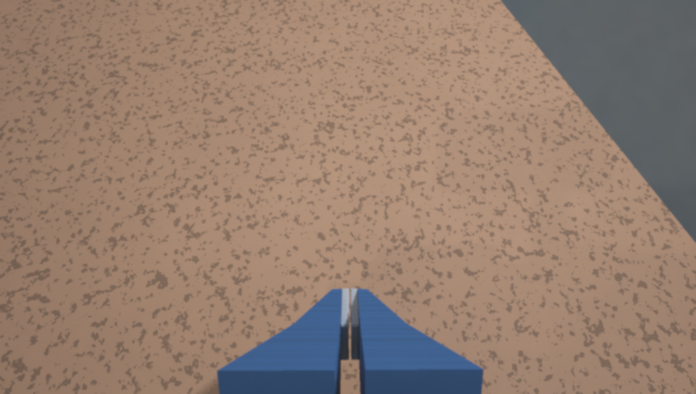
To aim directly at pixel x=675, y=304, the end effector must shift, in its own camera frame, down.
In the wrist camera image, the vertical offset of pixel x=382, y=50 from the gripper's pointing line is 10cm up.
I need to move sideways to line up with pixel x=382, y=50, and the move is 2cm right.
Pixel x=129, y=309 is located 9cm from the end effector's fingertips.
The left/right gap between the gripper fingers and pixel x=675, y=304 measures 14cm right.
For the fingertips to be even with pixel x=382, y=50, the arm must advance 12cm.
